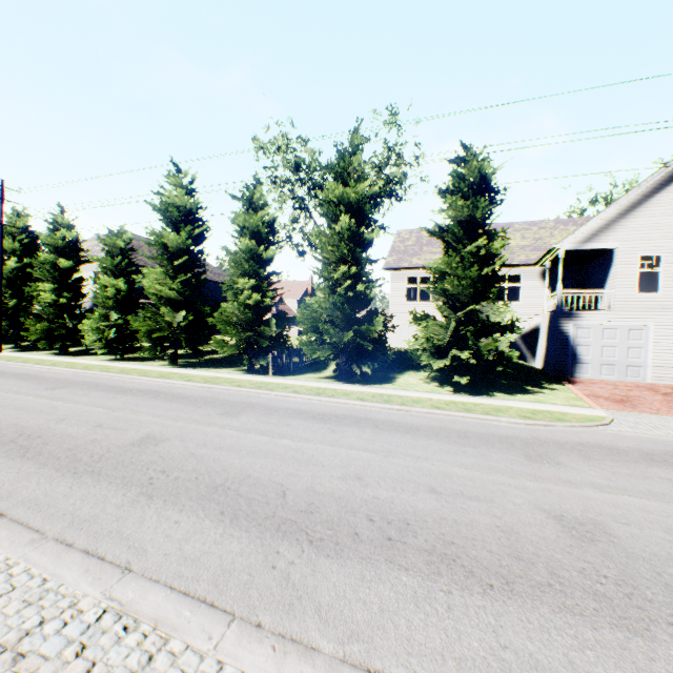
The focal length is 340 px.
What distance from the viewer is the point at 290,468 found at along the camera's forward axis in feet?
20.4

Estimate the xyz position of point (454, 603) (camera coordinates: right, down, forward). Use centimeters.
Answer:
(114, 257, 325)

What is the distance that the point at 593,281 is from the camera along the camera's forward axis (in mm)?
19859

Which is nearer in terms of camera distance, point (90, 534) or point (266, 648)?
point (266, 648)

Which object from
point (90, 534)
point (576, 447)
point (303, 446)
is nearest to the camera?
point (90, 534)

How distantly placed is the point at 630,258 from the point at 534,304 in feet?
20.5

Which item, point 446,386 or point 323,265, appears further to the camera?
point 323,265

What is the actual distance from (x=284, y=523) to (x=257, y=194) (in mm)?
17609

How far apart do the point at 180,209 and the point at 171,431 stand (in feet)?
53.9

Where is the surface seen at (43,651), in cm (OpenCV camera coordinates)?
(-228, 245, 262)

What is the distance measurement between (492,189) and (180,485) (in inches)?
613

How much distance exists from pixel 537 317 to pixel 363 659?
2249 cm

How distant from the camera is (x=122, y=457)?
644 centimetres

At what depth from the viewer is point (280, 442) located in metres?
7.64

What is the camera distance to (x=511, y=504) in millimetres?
5215

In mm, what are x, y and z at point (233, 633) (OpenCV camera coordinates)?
(-867, 2512, 2846)

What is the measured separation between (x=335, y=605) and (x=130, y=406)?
9.62 meters

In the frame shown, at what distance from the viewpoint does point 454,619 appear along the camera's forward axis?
3.06m

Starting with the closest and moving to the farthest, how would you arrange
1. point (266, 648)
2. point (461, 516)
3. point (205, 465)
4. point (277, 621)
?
point (266, 648), point (277, 621), point (461, 516), point (205, 465)

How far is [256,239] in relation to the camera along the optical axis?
61.0ft

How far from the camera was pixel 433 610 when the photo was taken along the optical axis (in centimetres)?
315

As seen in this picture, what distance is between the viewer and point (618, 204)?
16578 mm
